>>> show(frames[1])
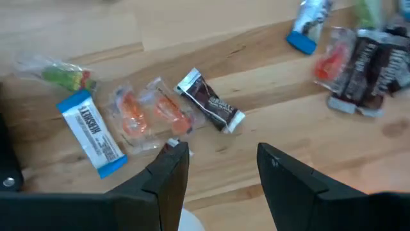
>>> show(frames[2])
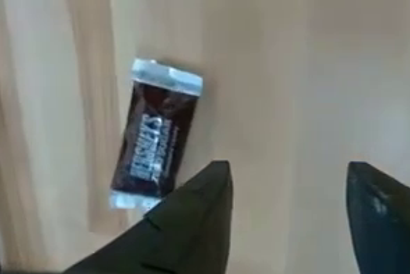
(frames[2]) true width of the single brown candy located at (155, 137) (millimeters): 28
